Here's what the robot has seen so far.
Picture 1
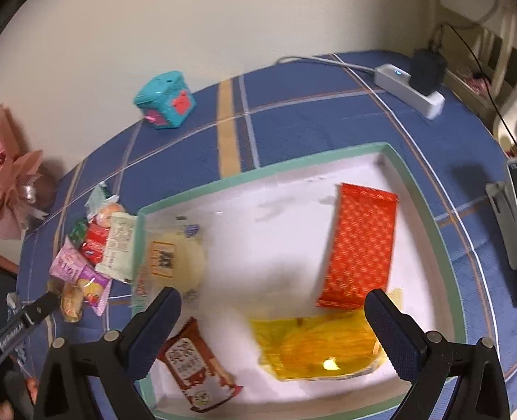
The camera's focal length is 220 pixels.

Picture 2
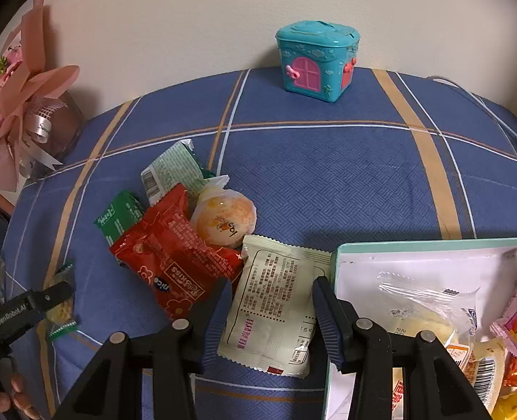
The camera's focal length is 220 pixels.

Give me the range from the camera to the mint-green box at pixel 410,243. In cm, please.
Estimated at 11.1 cm.
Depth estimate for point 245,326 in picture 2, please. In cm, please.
It's 11.5 cm away.
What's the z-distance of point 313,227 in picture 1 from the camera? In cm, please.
About 20.2 cm.
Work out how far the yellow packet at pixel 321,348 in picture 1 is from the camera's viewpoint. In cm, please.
11.6 cm or so.
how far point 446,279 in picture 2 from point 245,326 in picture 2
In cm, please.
I get 14.7 cm.
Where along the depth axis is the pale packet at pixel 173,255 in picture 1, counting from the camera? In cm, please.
It's about 17.6 cm away.
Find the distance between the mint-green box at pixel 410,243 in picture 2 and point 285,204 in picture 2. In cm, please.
9.5 cm or so.
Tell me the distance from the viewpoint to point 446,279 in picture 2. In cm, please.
Approximately 11.3 cm.
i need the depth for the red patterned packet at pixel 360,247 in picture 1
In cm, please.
It's 17.1 cm away.
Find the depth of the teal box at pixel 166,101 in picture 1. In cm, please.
Depth: 30.6 cm.
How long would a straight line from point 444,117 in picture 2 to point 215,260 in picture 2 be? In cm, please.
roughly 31.2 cm
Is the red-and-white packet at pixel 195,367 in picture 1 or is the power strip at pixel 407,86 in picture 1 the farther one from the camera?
The power strip is deeper.
